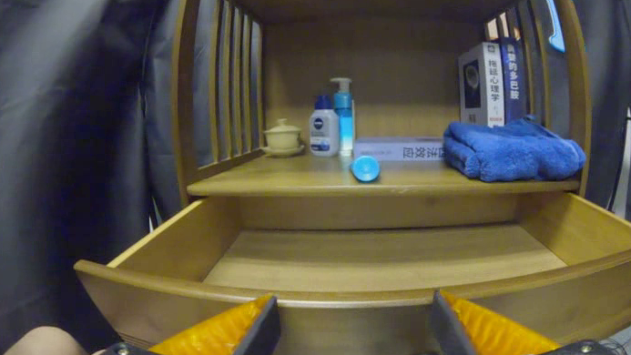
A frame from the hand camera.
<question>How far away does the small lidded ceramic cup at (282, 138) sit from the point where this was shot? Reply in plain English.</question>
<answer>The small lidded ceramic cup at (282, 138) has a depth from the camera of 0.612 m.</answer>
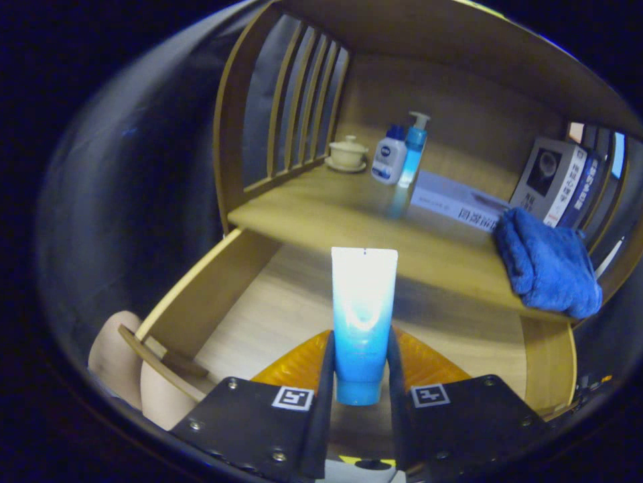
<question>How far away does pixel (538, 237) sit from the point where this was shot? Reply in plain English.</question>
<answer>Pixel (538, 237) has a depth from the camera of 0.170 m.</answer>
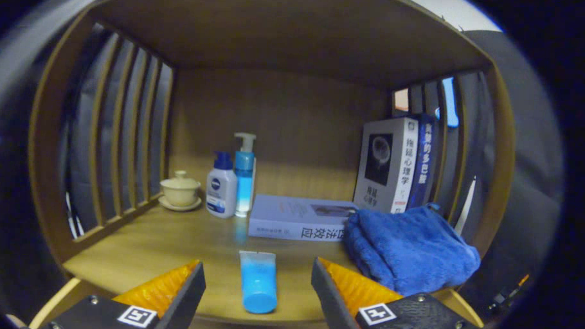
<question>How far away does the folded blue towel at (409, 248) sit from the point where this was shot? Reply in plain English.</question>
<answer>The folded blue towel at (409, 248) has a depth from the camera of 0.196 m.</answer>
